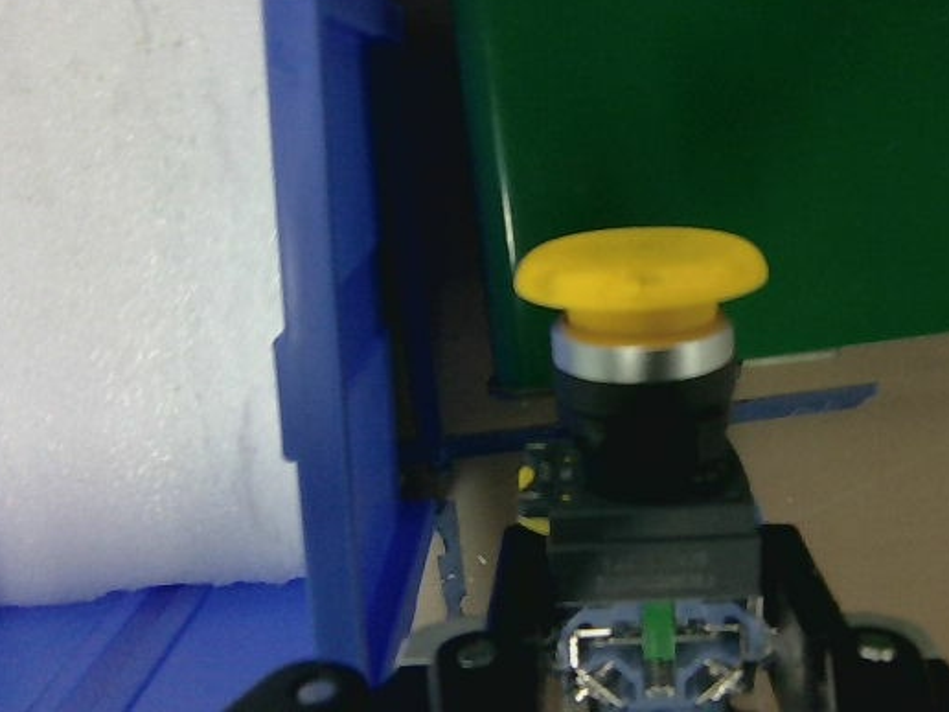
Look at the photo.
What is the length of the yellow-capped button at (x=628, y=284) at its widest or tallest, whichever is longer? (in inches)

1.8 in.

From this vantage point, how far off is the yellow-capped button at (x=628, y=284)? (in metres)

0.143 m.

